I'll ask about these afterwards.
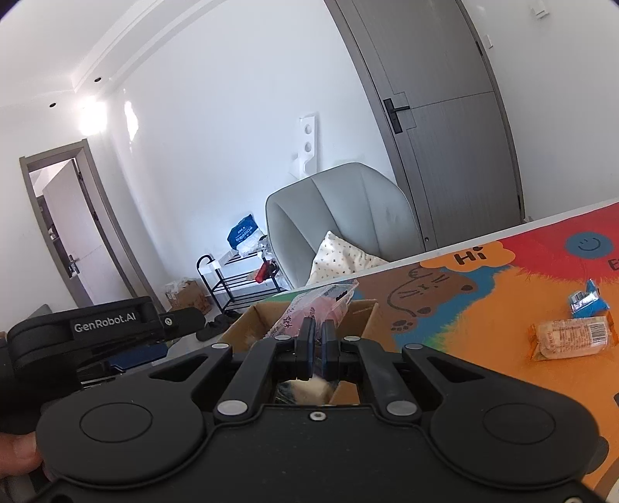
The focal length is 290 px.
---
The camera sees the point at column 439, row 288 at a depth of 0.37 meters.
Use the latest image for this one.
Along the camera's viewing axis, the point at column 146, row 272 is 2.28 meters out.
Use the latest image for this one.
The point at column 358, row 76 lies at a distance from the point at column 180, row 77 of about 1.27 meters.
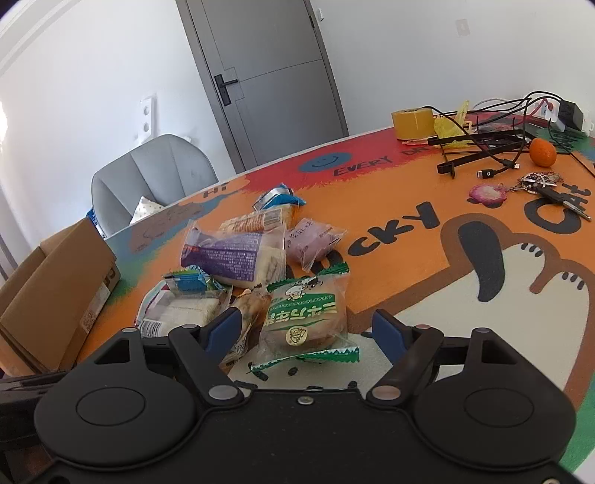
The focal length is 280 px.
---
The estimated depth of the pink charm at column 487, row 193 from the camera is 0.23 meters.
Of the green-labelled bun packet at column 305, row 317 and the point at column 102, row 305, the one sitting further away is the point at column 102, row 305.
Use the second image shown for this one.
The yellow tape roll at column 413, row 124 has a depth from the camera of 0.40 meters.
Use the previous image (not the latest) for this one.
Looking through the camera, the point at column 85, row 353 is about 0.09 meters away.
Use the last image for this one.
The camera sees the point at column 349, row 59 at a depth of 1.27 meters.
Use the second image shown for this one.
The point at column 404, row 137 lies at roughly 0.43 meters from the camera.
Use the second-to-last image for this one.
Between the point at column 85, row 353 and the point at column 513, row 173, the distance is 2.01 meters.
